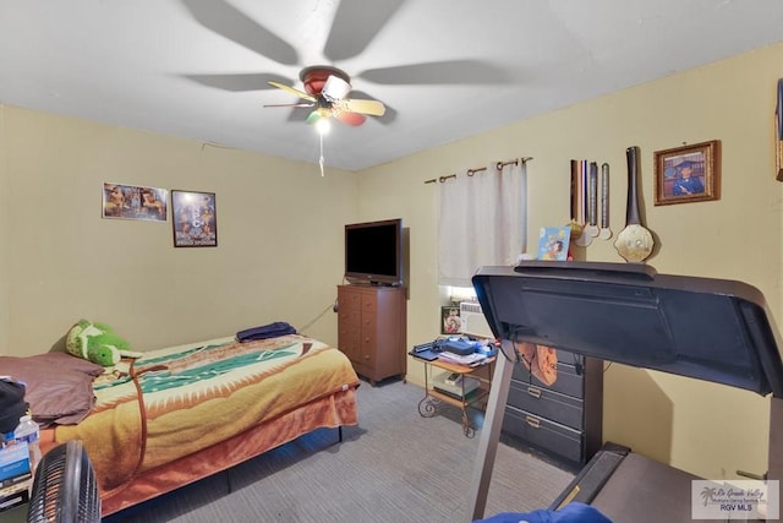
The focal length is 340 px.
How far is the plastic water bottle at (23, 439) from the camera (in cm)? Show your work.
Opposite edges: (28, 415), (32, 473)
Real size ≈ 19.9 cm
Size in pixels = sqrt((32 - 28)^2 + (473 - 415)^2) = 58 px
Distance = focal length * real size / size in pixels = 340 * 19.9 / 58 = 116.7 cm
